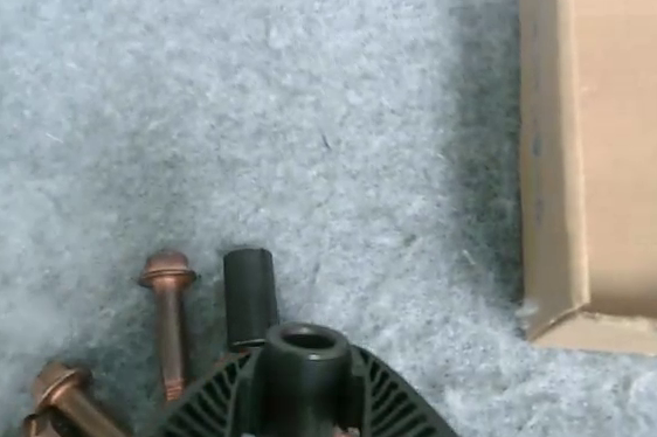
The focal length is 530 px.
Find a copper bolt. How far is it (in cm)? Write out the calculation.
Position in the image: (56, 386)
Opposite edges: (37, 377), (115, 422)
Span in pixels = √((115 - 37)² + (422 - 377)²) = 90 px
Actual span ≈ 3.1 cm
Distance = focal length × actual span / span in pixels = 530 × 3.1 / 90 = 18.3 cm
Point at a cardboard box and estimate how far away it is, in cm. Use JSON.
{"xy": [604, 47], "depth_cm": 20.3}
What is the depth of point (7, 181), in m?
0.219
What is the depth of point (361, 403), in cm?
11.3
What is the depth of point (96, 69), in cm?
23.2
